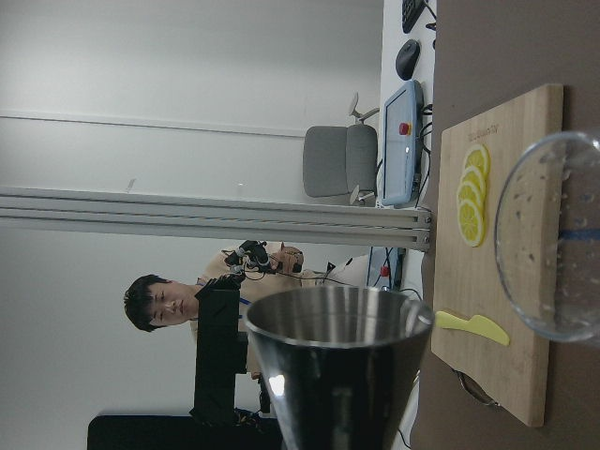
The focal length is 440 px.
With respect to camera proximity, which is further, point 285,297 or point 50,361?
point 50,361

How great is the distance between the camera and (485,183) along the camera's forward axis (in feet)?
1.679

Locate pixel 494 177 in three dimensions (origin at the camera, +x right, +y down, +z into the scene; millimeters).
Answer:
(222, -57, 498)

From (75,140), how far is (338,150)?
1526 millimetres

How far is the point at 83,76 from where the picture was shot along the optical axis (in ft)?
8.334

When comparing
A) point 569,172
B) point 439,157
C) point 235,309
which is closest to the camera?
point 569,172

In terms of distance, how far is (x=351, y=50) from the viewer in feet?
8.958

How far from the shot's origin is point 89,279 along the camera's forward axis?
2.519 metres

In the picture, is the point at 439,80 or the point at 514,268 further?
the point at 439,80

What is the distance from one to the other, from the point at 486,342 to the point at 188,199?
45.3 centimetres

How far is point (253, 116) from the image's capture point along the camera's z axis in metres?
2.643

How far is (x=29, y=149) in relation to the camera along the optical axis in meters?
2.492

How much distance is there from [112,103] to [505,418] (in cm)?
263.1

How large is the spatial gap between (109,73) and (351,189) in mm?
1571

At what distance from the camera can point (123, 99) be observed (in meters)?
2.558

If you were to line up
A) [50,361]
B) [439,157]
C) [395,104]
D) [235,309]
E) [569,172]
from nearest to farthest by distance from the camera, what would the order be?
[569,172], [439,157], [395,104], [235,309], [50,361]

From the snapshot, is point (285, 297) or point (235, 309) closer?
point (285, 297)

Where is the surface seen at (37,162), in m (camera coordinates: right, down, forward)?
(-1.511, -0.372, 2.494)

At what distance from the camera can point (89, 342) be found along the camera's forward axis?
8.217 ft

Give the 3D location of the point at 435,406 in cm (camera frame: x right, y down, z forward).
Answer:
(20.6, 27.3, 66.4)

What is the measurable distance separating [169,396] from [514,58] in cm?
255.6

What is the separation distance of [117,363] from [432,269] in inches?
91.94

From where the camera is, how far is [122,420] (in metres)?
2.474
